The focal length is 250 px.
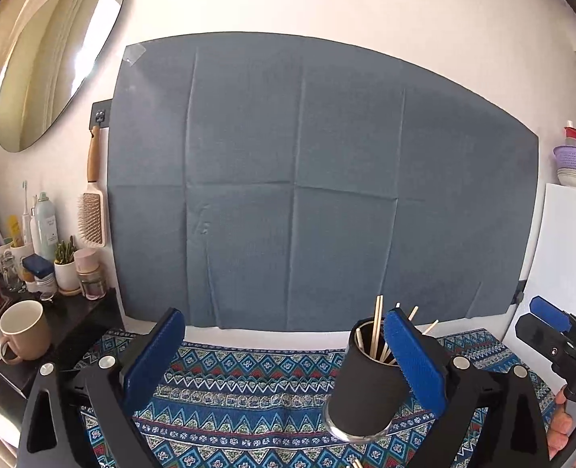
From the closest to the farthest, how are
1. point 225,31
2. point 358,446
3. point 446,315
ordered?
point 358,446
point 225,31
point 446,315

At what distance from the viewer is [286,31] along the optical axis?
36.0cm

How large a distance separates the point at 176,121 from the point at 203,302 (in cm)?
36.5

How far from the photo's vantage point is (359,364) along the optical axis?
9.69 inches

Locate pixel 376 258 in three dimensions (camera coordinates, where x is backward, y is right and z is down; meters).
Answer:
(-0.483, 0.180, 0.048)

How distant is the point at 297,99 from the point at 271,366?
0.49 m

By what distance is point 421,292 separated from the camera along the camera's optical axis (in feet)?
1.70

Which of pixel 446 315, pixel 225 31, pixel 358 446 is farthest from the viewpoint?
pixel 446 315

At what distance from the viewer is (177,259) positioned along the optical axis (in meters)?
0.45

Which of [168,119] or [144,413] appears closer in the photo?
[144,413]

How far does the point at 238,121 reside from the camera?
40.0cm

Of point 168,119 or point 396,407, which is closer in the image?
point 396,407

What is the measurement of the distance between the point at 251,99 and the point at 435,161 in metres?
0.39

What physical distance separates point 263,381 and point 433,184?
0.51 m

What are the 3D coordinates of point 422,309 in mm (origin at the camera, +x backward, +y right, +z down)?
(-534, 337, 185)

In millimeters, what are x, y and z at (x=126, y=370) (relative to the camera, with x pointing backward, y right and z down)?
(-60, -53, 45)

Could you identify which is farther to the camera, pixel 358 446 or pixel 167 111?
pixel 167 111

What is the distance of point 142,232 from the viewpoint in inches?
17.10

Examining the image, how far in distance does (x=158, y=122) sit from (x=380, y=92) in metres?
0.43

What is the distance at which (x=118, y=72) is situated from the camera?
0.34 m

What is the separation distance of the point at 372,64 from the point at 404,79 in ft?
0.25

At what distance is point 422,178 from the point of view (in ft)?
1.48

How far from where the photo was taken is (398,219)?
0.47 m
